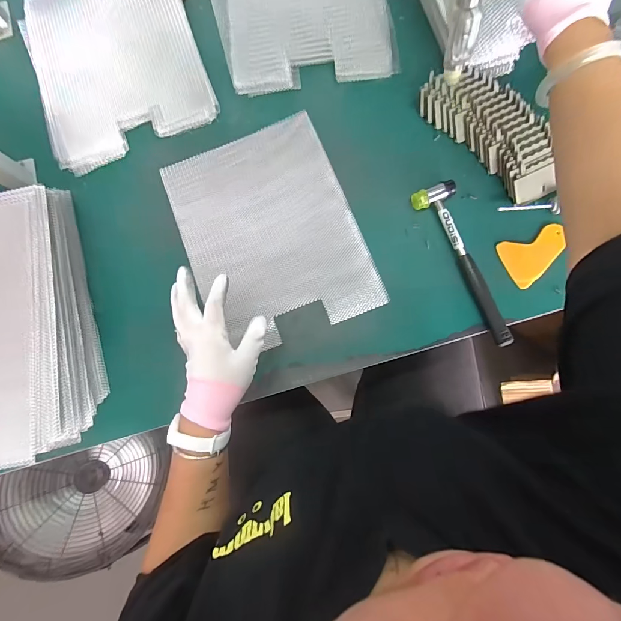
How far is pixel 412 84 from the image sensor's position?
0.541 m

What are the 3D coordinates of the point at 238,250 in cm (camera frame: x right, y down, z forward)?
(-10.6, -8.9, 50.5)

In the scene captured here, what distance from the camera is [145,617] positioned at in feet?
0.849

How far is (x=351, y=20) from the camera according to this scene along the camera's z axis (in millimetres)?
536

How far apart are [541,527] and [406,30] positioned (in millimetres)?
680

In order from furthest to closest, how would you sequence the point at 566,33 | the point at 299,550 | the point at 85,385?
the point at 85,385
the point at 566,33
the point at 299,550

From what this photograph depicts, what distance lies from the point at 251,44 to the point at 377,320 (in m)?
0.483

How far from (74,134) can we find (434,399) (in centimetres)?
74.0

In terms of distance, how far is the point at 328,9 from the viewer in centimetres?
54.6

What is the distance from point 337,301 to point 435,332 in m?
0.146

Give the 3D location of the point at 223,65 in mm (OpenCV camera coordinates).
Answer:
(-140, -397, 553)

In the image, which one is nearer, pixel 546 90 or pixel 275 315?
pixel 546 90

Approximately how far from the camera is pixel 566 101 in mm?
330

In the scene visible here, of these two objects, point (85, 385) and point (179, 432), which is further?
point (85, 385)

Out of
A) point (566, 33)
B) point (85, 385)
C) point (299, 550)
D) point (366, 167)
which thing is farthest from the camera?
point (366, 167)

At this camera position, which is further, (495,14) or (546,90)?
(495,14)

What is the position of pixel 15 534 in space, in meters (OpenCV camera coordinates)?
(-0.694, 0.527, 0.803)

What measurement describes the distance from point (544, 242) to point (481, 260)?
0.269 ft

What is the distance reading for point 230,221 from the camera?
1.690 feet

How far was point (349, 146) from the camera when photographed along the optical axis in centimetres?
54.5

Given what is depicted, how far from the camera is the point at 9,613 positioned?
1.754 m

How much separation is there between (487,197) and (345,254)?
0.227 meters

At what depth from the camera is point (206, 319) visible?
15.08 inches
